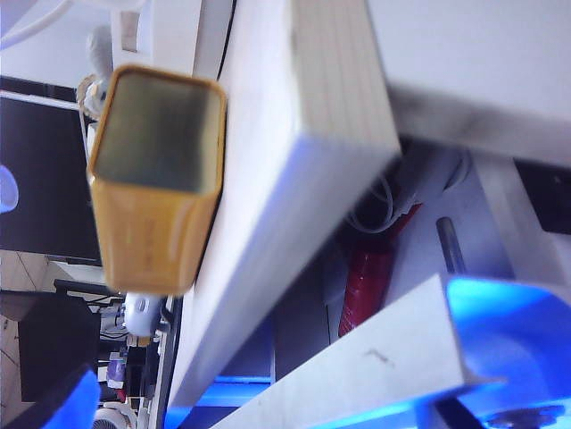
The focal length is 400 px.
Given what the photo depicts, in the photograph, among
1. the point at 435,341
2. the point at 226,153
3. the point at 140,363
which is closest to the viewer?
the point at 435,341

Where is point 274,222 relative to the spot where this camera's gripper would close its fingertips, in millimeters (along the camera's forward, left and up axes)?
(18, -4, 35)

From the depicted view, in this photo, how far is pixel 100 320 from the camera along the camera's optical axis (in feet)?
5.044

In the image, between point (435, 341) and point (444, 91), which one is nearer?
point (435, 341)

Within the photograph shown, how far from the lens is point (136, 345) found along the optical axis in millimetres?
1686

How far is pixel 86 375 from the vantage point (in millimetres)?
92

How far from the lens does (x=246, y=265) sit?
137 millimetres

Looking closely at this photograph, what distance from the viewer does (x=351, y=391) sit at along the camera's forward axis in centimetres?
9.7

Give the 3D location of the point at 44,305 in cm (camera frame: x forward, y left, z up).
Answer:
(134.1, 81.0, -30.2)

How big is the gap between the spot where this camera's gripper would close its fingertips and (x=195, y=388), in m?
0.249

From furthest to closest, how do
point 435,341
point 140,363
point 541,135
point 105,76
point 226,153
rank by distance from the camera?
point 140,363
point 105,76
point 226,153
point 541,135
point 435,341

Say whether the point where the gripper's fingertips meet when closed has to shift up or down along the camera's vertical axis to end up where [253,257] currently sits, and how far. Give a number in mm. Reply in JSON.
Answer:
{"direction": "up", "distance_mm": 23}

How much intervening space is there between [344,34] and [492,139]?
0.194ft

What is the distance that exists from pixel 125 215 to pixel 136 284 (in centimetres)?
8.5

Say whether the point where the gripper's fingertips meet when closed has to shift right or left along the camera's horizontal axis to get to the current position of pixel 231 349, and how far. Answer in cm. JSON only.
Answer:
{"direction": "left", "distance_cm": 2.4}

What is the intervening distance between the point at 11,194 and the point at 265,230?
1.812ft

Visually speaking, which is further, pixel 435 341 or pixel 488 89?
pixel 488 89

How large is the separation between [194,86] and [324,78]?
157 mm

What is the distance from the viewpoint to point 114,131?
19.9 centimetres

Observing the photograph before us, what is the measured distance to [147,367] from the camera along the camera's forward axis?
1526 mm

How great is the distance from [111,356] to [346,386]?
2.042 meters

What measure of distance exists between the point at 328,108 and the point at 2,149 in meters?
0.793

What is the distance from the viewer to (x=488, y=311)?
9.0cm

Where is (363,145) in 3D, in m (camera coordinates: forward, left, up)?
(0.088, -0.016, 0.015)

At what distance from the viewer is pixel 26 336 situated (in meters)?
1.525

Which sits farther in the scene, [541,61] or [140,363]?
[140,363]

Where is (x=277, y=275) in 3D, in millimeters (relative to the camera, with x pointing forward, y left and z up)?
(145, 5, -22)
